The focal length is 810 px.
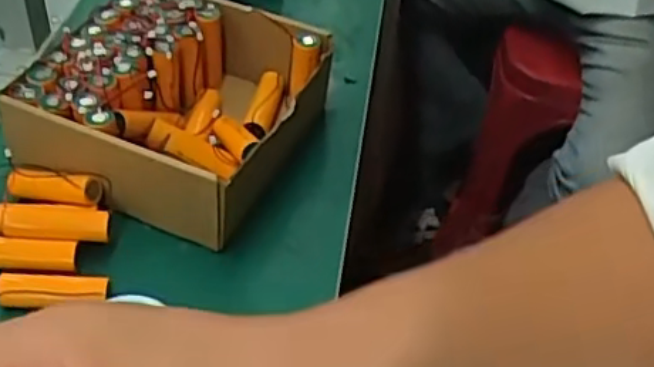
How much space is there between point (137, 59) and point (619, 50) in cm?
84.5

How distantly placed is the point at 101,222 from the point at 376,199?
1.174m

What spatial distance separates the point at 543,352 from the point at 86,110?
368 mm

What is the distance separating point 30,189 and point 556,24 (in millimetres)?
952

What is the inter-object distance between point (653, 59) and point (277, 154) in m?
0.777

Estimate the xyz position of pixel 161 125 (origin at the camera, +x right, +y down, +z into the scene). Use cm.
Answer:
(-12.2, -4.2, 58.7)

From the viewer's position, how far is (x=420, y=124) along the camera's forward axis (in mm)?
1583

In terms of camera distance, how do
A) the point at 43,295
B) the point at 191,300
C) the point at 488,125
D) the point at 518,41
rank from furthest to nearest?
1. the point at 488,125
2. the point at 518,41
3. the point at 191,300
4. the point at 43,295

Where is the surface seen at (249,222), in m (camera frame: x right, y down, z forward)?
(-0.057, 0.029, 0.590)

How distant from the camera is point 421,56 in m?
1.443

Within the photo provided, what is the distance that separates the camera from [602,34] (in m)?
1.248

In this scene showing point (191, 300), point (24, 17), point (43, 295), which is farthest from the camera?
point (24, 17)

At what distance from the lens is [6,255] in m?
0.535

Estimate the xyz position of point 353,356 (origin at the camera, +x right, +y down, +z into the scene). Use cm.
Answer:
(0.8, 5.5, 25.8)

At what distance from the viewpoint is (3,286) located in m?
0.509

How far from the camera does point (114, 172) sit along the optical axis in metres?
0.550

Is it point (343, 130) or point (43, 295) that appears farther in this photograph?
point (343, 130)

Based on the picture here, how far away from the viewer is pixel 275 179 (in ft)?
1.987

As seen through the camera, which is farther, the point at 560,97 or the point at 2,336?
the point at 560,97

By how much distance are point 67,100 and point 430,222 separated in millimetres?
1198

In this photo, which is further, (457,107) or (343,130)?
(457,107)

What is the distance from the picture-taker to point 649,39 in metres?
1.183

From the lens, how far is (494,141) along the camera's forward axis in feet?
4.803
